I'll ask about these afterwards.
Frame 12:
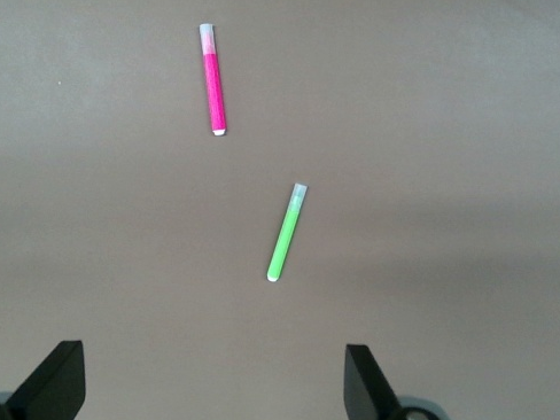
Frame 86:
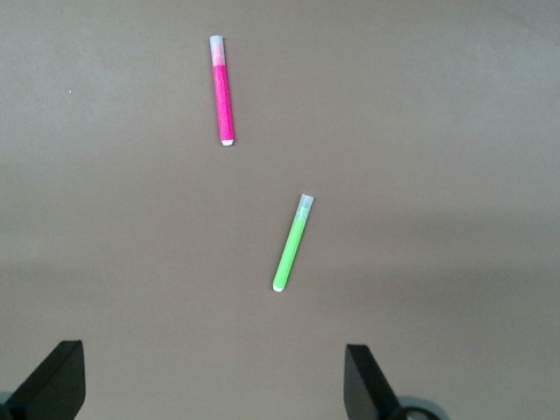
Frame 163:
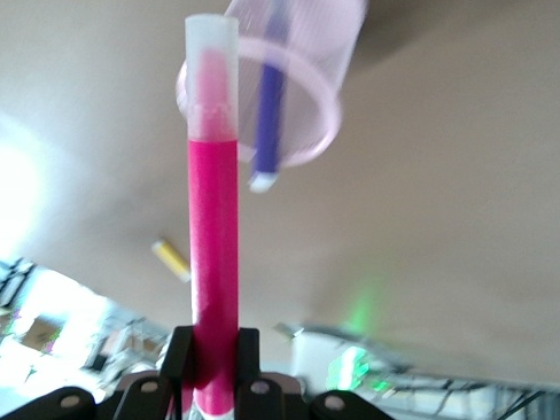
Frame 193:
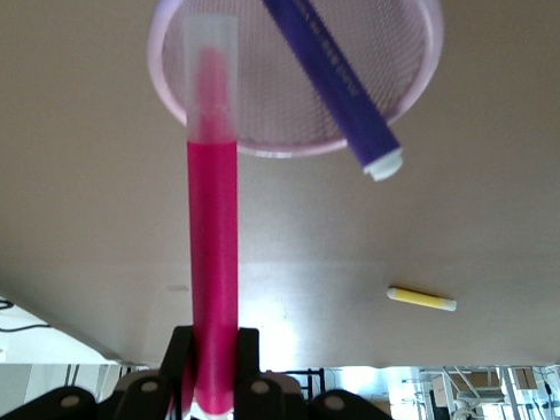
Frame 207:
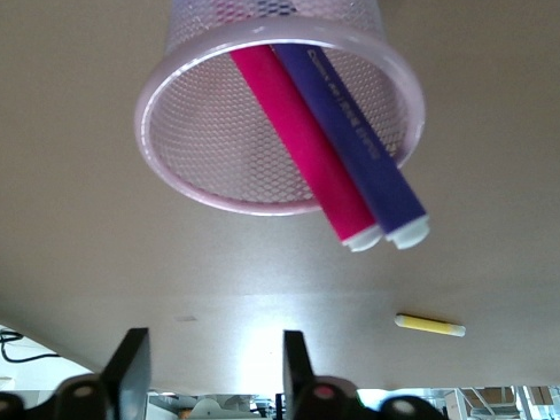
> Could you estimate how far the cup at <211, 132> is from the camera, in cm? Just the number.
17.0
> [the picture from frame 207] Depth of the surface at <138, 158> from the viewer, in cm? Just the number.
30.0
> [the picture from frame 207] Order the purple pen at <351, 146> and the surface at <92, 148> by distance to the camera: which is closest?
purple pen at <351, 146>
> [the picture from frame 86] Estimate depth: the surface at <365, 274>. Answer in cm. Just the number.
59.2
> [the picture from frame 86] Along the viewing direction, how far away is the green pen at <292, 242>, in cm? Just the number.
57.7
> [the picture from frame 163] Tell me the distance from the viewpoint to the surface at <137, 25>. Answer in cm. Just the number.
33.2
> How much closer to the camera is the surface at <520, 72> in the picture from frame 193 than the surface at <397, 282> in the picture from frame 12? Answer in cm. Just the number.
32.5
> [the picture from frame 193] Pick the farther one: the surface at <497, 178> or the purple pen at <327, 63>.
surface at <497, 178>
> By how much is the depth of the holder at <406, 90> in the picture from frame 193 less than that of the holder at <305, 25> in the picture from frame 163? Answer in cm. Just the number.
9.1
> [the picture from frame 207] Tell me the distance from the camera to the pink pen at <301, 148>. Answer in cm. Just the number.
13.5
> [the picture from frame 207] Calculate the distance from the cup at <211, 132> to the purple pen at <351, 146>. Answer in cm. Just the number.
6.3
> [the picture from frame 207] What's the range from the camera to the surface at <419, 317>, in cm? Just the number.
64.5
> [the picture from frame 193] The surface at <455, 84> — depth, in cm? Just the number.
27.8
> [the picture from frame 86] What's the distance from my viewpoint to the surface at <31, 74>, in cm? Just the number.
53.4
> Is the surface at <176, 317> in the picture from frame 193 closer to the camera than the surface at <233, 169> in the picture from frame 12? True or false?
false
